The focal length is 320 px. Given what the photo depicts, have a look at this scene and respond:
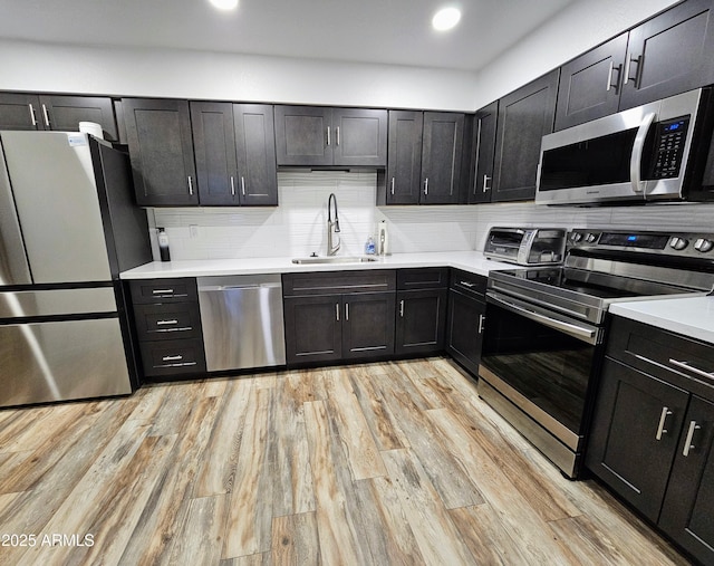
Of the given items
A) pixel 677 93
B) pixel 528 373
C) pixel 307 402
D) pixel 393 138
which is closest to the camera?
pixel 677 93

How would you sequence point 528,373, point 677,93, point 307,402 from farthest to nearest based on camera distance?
point 307,402 > point 528,373 > point 677,93

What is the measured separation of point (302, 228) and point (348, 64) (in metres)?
1.43

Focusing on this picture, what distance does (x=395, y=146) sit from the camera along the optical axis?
2.79 m

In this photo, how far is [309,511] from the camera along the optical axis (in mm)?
1449

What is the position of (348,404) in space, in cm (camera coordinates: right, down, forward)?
(-6, 86, 226)

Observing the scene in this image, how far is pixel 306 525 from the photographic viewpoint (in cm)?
139

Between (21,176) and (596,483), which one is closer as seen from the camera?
(596,483)

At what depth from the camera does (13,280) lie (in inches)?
82.4

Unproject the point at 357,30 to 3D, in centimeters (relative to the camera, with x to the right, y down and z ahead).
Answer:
(0, -173, 220)

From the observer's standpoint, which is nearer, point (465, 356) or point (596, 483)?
point (596, 483)

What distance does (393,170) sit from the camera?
2.82 meters

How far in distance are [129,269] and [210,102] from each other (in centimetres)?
142

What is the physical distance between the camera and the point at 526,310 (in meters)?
1.82

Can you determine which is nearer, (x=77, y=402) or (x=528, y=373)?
(x=528, y=373)

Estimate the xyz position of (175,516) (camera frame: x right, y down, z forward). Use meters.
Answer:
(-0.81, 1.04, 1.43)

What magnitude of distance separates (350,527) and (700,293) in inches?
73.8

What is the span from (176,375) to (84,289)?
90 centimetres

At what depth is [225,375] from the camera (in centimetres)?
267

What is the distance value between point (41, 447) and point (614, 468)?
3006 millimetres

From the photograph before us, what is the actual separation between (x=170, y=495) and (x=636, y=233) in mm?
2801

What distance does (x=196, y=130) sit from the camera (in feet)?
8.20

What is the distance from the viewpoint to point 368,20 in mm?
2080
